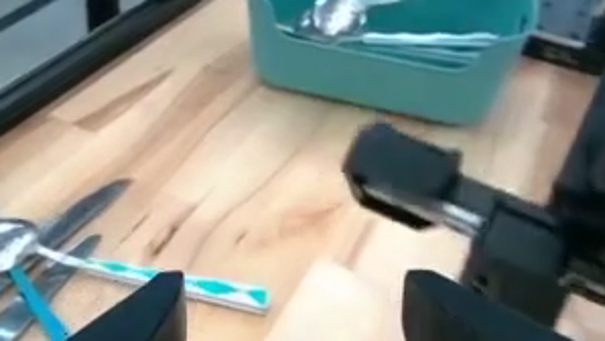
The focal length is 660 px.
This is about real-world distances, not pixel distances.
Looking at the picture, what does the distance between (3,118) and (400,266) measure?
27.2cm

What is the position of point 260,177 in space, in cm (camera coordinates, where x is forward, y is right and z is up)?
(42.1, -2.8, -0.5)

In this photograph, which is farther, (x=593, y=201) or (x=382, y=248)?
(x=382, y=248)

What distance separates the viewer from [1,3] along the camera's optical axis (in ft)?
7.45

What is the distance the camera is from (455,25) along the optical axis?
1.781 ft

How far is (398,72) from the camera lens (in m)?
0.47

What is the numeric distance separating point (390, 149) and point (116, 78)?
1.098 ft

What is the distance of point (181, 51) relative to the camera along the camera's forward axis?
53.4 cm

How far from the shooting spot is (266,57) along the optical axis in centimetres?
49.1

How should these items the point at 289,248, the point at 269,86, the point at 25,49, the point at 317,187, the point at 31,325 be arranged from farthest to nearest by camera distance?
the point at 25,49 → the point at 269,86 → the point at 317,187 → the point at 289,248 → the point at 31,325

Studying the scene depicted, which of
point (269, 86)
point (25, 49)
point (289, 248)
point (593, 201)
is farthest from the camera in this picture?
point (25, 49)

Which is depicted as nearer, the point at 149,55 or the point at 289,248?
the point at 289,248

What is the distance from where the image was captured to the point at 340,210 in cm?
40.8

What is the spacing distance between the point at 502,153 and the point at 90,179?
0.924 feet

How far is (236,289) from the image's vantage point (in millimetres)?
340

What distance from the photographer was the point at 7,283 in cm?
32.4

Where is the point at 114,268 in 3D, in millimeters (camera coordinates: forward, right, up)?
(342, -101, -53)

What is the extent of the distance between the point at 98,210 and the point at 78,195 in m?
0.02

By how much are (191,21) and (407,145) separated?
41.0 centimetres

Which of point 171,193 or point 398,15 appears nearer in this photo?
point 171,193

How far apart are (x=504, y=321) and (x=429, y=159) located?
122 millimetres

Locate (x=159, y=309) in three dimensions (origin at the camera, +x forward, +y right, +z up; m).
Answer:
(0.087, -0.019, -0.019)

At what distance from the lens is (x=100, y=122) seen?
1.465ft
